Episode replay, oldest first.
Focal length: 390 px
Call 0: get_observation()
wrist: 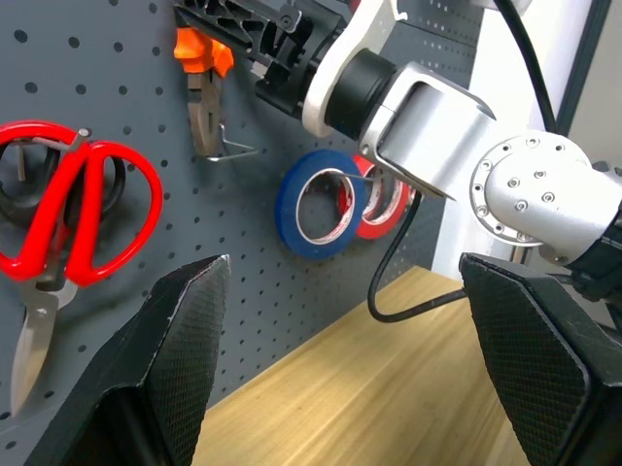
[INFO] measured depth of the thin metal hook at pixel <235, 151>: 30 cm
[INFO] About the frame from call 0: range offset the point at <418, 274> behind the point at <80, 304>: 43 cm
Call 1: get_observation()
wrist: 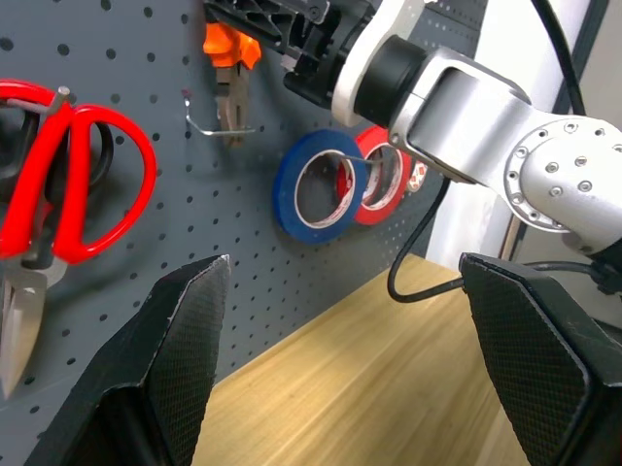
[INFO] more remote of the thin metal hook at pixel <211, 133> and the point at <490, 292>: the thin metal hook at pixel <211, 133>
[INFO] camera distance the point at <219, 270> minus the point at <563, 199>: -8 cm
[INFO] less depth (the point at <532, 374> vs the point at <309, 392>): the point at <532, 374>
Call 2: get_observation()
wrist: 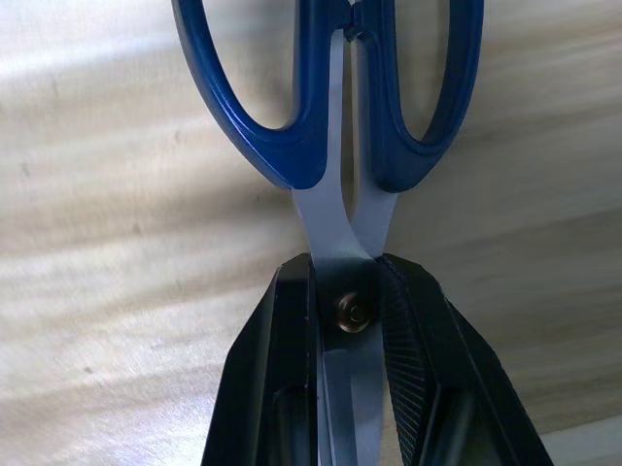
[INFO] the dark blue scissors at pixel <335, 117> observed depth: 9 cm
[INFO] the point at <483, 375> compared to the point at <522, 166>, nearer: the point at <483, 375>
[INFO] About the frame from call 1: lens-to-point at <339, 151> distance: 37 cm
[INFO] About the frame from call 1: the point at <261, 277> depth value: 38 cm
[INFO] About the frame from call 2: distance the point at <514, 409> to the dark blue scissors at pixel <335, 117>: 7 cm
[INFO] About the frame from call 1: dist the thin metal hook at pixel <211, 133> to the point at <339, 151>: 14 cm
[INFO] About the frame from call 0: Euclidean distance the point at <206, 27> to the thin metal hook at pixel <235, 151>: 10 cm
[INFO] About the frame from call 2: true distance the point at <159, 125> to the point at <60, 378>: 8 cm
